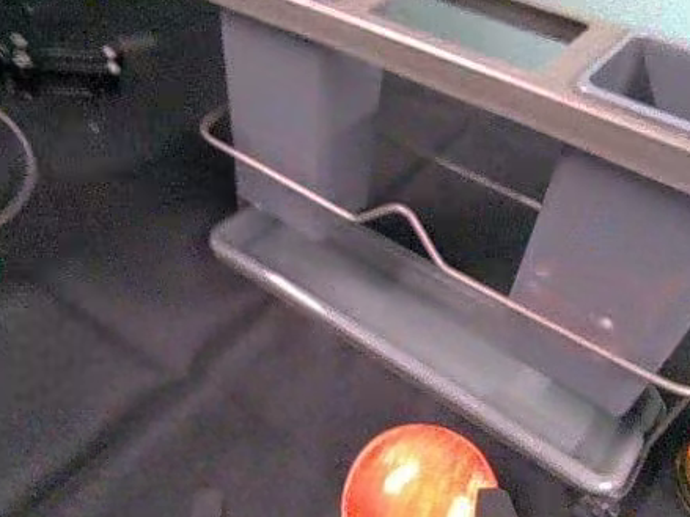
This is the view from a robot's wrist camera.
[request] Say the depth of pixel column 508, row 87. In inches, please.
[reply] about 7.3 in
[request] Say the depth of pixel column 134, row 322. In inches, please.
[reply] about 12.4 in
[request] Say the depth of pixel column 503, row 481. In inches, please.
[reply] about 10.6 in
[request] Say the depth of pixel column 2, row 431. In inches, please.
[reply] about 10.6 in
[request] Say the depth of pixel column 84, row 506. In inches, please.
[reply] about 9.9 in
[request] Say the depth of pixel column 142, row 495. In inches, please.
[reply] about 10.1 in
